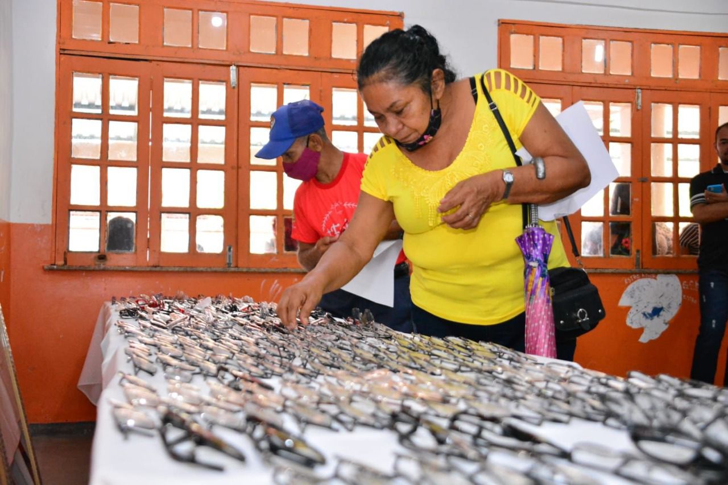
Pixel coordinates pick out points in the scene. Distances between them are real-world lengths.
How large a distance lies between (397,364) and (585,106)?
15.0ft

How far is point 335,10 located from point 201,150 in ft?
4.77

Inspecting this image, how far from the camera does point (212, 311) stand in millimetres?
2547

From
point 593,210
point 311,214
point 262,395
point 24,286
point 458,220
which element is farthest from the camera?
point 593,210

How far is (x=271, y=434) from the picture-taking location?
84 centimetres

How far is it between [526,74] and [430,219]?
3.53 metres

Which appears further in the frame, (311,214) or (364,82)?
(311,214)

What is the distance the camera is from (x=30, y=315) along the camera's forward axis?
4438 mm

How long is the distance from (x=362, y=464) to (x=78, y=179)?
437 cm

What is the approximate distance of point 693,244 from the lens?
521 centimetres

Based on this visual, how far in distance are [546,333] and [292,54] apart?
11.9ft

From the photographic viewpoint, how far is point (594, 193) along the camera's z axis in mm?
2018

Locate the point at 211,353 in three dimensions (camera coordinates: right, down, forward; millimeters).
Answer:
(-344, 251, 1479)

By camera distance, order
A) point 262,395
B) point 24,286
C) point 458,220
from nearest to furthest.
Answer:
point 262,395 < point 458,220 < point 24,286

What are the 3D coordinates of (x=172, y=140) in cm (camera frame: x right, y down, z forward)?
(-138, -73, 471)

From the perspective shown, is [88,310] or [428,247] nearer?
[428,247]

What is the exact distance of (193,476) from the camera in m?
0.73

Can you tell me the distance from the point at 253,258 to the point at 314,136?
76.5 inches

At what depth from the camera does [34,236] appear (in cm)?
445

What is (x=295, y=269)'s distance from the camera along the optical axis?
187 inches

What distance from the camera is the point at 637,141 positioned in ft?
17.2

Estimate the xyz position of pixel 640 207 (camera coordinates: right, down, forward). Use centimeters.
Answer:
(220, -28, 523)

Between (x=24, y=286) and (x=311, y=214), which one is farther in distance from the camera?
(x=24, y=286)
